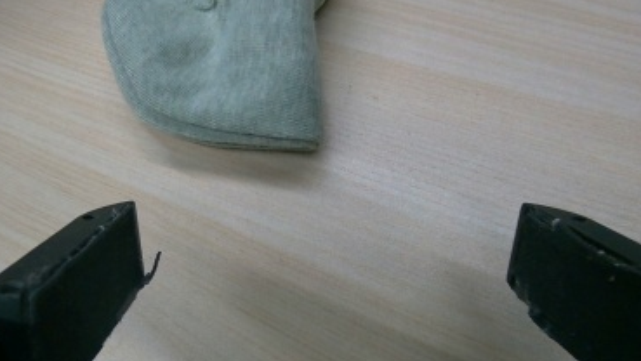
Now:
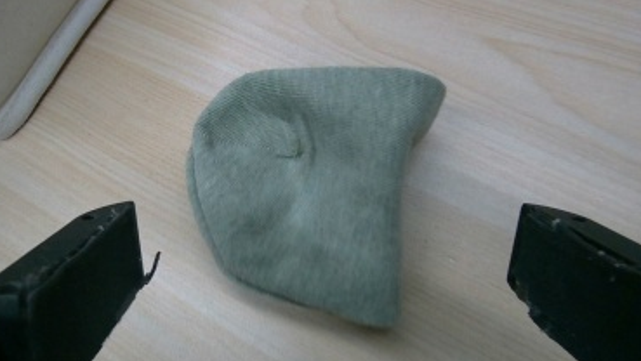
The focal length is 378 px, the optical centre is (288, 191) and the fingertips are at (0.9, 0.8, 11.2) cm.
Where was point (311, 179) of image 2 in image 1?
[227, 22]
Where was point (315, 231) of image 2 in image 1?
[231, 58]
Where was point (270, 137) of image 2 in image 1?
out of view
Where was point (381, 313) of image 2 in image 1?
[300, 123]
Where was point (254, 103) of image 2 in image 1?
out of view
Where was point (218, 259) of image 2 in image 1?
[129, 92]
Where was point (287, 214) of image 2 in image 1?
[206, 55]
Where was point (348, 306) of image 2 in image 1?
[265, 118]
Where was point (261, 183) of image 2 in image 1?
[176, 21]
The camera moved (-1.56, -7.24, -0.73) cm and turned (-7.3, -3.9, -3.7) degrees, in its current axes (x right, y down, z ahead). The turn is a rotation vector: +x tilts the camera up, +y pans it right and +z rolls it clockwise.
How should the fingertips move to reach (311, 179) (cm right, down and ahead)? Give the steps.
In image 1: (227, 22)
Lens distortion: small
With the camera's turn undone = (227, 22) rotated by (7.3, 3.9, 3.7) degrees = (263, -41)
Disparity in y = -41 - 179 = -220 px
Pixels from centre = -41 - 191 = -232 px
Depth = (focal length * move down - pixels from centre * move ahead) / disparity = (378 * (-7.24) - (-232) * (-0.73)) / (-220) = (-2736.72 - 169.36) / (-220) = -2906.08 / (-220) = 13.2 cm
Right of the camera = (x - centre x) * depth / focal length = (311 - 288) * 13.2 / 378 = 0.8 cm
Down from the camera = (y - centre y) * depth / focal length = (179 - 191) * 13.2 / 378 = -0.4 cm
From the fingertips = (right, down, depth) - fingertips = (0.8, -0.4, 13.2) - (0.9, 0.8, 11.2) = (-0.1, -1.2, 2.0) cm
If I closed now, would that point be between the fingertips? no
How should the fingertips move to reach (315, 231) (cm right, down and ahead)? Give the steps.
In image 1: (231, 58)
Lens distortion: small
With the camera's turn undone = (231, 58) rotated by (7.3, 3.9, 3.7) degrees = (265, -1)
Disparity in y = -1 - 231 = -232 px
Pixels from centre = -1 - 191 = -192 px
Depth = (focal length * move down - pixels from centre * move ahead) / disparity = (378 * (-7.24) - (-192) * (-0.73)) / (-232) = (-2736.72 - 140.16) / (-232) = -2876.88 / (-232) = 12.4 cm
Right of the camera = (x - centre x) * depth / focal length = (315 - 288) * 12.4 / 378 = 0.9 cm
Down from the camera = (y - centre y) * depth / focal length = (231 - 191) * 12.4 / 378 = 1.3 cm
From the fingertips = (right, down, depth) - fingertips = (0.9, 1.3, 12.4) - (0.9, 0.8, 11.2) = (0.0, 0.5, 1.2) cm
If I closed now, would that point be between the fingertips? maybe
